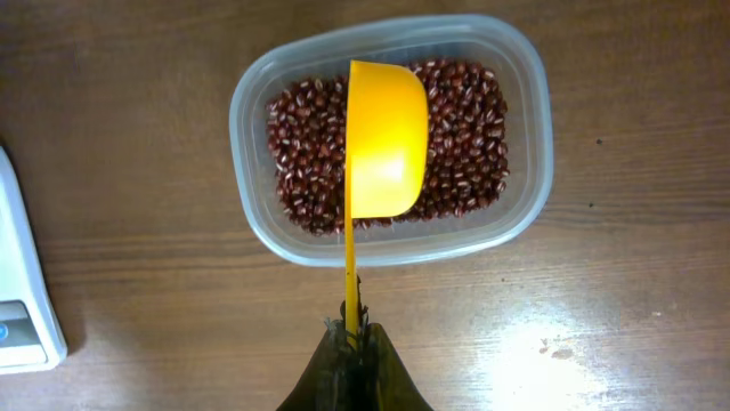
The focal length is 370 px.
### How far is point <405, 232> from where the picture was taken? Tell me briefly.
I'd estimate 22.3 cm.

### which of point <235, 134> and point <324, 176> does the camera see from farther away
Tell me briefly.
Point <324, 176> is deeper.

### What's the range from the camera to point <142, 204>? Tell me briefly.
27.8 cm from the camera.

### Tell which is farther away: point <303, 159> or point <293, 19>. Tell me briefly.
My answer is point <293, 19>.

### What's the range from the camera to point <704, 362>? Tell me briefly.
The depth is 26.2 cm.

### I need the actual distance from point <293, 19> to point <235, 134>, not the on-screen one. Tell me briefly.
Close to 10.9 cm.

